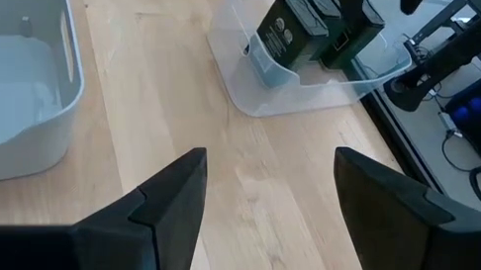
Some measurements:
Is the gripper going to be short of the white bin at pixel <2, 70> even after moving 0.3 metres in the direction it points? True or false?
false
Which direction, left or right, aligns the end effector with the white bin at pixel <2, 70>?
Should be left.
